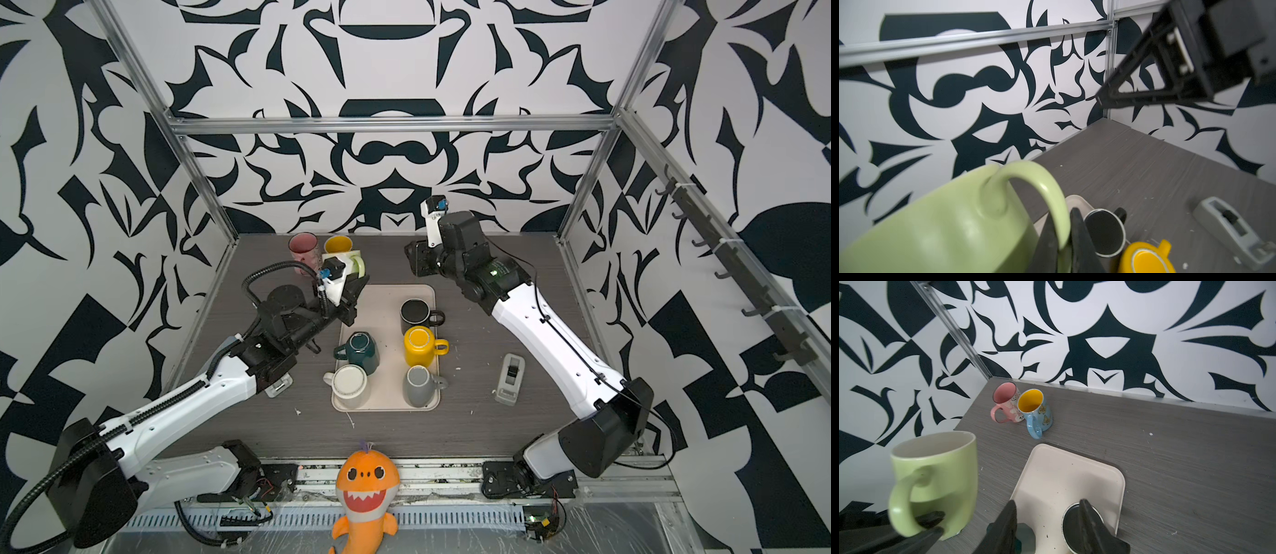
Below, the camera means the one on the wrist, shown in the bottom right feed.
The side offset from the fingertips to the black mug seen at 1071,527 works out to 4.8 centimeters right.
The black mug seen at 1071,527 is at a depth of 28.5 centimeters.
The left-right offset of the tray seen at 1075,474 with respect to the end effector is 8.1 centimeters right.
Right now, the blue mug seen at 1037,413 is 35.7 centimeters from the gripper tips.
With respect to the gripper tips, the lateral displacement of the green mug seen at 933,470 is 11.1 centimeters left.
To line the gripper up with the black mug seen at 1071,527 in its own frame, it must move 21.0 centimeters down.
